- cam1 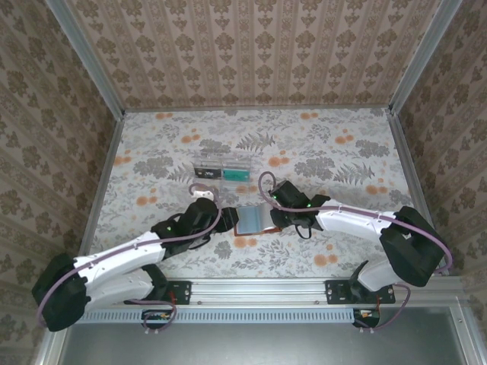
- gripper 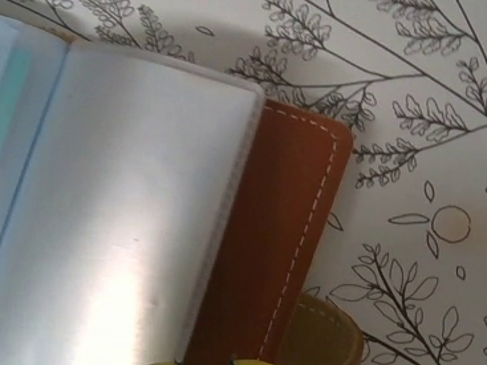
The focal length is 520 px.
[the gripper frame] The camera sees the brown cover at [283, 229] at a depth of 4.9 inches.
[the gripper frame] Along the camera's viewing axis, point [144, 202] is 4.5 inches out.
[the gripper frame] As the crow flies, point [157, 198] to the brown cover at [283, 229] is 1.2 inches.
